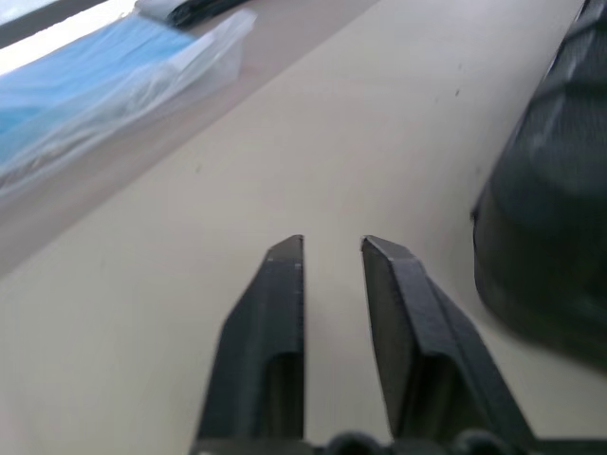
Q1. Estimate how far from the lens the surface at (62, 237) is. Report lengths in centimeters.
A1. 22.7 cm

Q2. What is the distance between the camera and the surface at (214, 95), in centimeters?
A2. 30.7 cm

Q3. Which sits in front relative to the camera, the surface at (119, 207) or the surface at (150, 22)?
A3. the surface at (119, 207)

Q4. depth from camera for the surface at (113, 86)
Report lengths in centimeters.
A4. 29.6 cm

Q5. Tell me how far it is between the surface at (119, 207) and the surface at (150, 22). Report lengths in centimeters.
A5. 36.1 cm

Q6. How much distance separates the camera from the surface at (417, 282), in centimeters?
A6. 7.2 cm

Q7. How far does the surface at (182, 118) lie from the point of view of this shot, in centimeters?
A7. 29.2 cm

